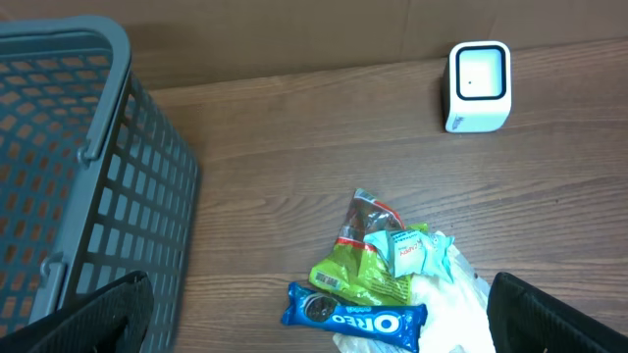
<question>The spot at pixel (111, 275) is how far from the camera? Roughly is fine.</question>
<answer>315 millimetres</answer>
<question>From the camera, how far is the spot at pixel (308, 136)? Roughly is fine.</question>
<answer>571 millimetres</answer>
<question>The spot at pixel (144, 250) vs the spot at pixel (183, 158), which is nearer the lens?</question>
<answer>the spot at pixel (144, 250)</answer>
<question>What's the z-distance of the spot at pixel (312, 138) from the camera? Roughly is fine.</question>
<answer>569 millimetres</answer>
